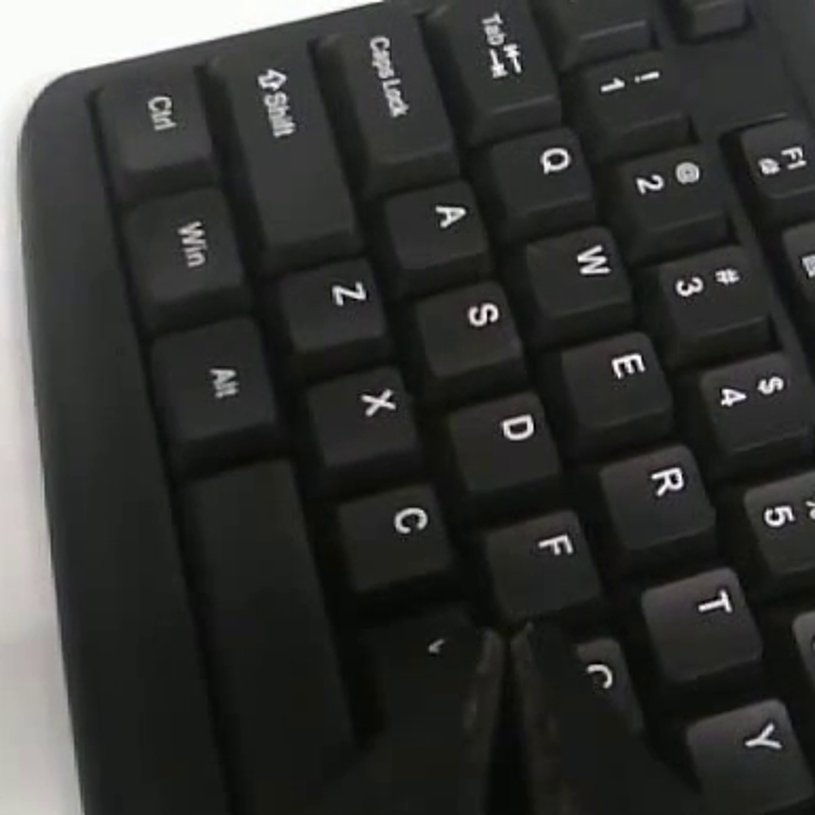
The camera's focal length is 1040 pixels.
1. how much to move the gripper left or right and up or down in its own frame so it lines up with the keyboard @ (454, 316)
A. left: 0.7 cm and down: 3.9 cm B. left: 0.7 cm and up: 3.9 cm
B.
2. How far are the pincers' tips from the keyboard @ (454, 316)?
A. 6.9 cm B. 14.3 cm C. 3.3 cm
A.
